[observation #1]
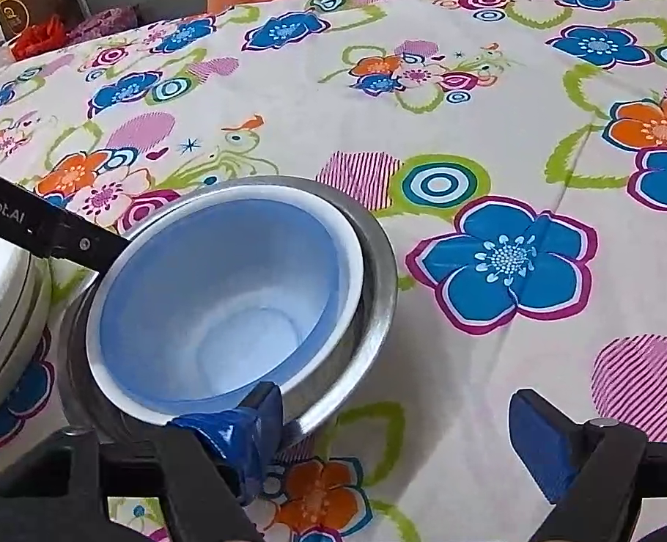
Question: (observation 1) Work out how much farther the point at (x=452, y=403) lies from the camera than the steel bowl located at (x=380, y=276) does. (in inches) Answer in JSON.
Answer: {"result_in": 1}

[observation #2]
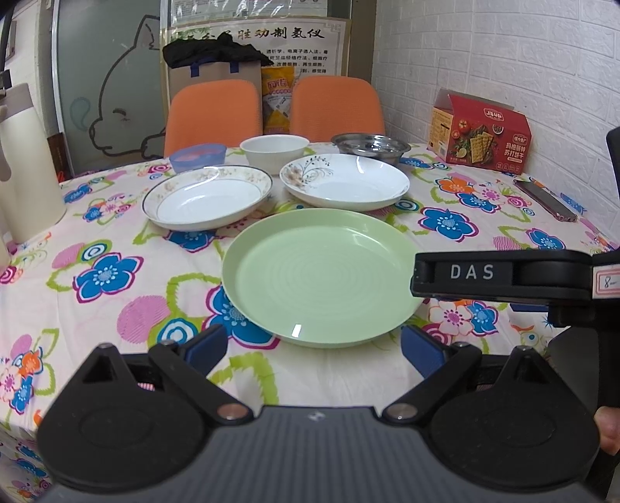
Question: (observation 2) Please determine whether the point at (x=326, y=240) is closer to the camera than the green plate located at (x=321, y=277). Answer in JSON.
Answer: {"result": false}

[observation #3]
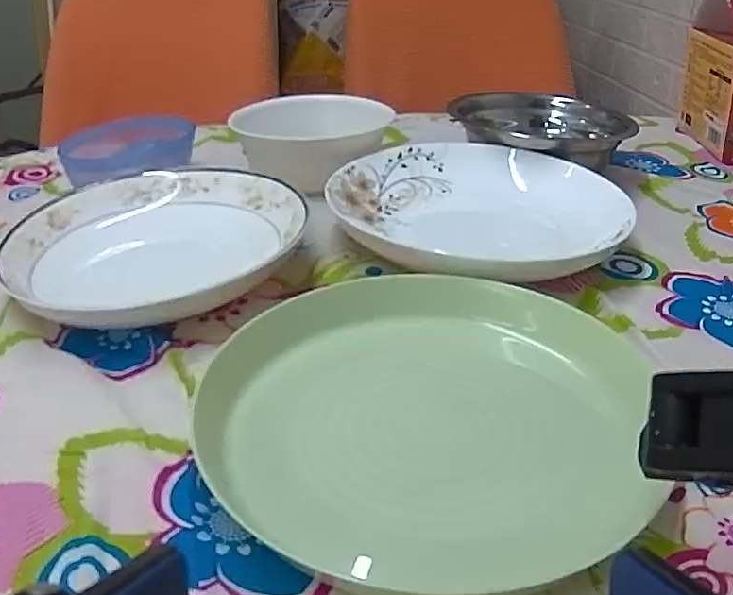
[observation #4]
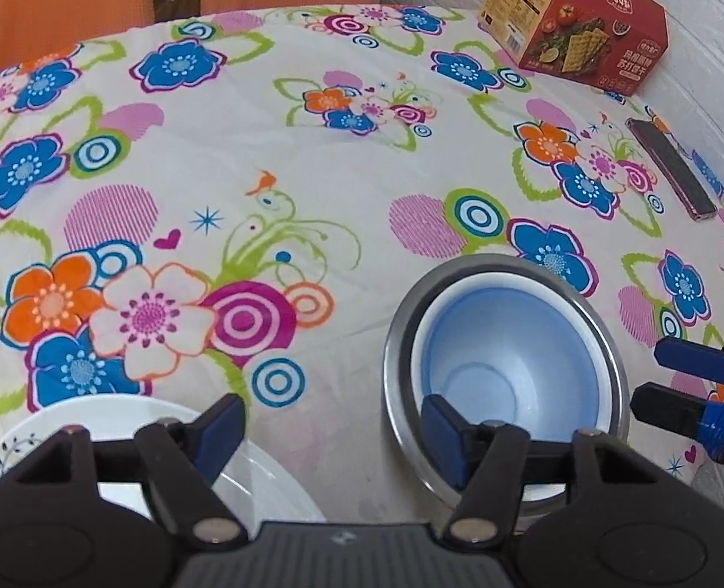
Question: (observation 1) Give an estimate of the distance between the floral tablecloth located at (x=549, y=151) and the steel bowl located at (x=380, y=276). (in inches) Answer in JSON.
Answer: {"result_in": 7}

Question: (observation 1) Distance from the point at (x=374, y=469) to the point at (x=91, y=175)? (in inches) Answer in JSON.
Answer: {"result_in": 12}

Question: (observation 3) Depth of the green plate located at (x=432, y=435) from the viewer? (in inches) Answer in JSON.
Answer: {"result_in": 10}

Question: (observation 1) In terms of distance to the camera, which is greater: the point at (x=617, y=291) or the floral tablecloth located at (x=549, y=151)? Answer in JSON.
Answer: {"result": "floral tablecloth located at (x=549, y=151)"}

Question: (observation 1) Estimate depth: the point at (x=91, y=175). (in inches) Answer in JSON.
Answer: {"result_in": 15}

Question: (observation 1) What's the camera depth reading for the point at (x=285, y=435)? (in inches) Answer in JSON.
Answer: {"result_in": 6}

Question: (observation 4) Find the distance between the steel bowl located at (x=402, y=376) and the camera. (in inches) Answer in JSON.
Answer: {"result_in": 8}

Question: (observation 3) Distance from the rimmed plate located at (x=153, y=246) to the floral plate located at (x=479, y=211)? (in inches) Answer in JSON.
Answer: {"result_in": 8}

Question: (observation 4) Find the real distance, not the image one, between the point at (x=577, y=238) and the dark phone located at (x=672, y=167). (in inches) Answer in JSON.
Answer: {"result_in": 10}

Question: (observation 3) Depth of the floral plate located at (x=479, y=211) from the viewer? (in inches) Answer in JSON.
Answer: {"result_in": 18}

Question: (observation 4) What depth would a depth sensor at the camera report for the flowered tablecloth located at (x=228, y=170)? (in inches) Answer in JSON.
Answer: {"result_in": 11}

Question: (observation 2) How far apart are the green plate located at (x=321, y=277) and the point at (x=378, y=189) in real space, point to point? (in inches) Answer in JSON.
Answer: {"result_in": 8}

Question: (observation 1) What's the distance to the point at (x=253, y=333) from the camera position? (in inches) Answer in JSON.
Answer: {"result_in": 8}

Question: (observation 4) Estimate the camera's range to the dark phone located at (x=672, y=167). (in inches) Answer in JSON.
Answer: {"result_in": 17}

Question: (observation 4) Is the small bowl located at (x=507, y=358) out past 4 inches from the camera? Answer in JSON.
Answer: {"result": true}

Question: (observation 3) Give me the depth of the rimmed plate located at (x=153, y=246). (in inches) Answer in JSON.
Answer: {"result_in": 16}

